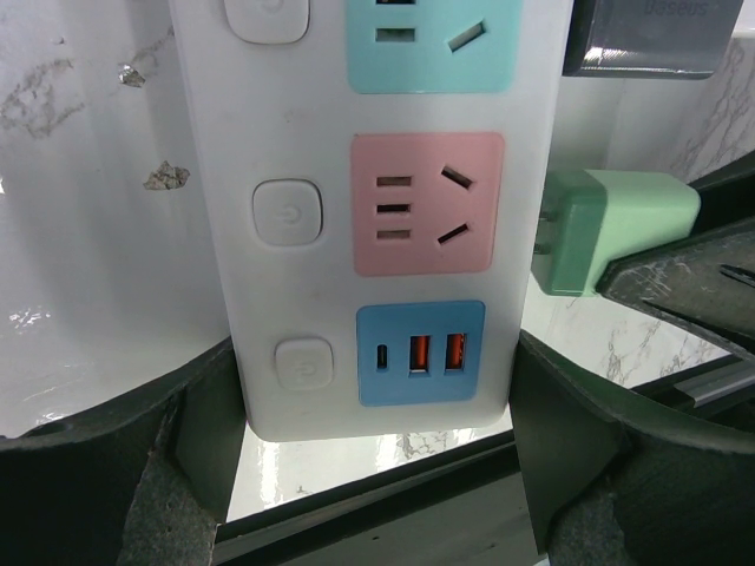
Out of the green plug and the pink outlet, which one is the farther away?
The green plug is deeper.

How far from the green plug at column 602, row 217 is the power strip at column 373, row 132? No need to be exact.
About 9 centimetres.

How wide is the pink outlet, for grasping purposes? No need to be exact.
Looks like 3 centimetres.

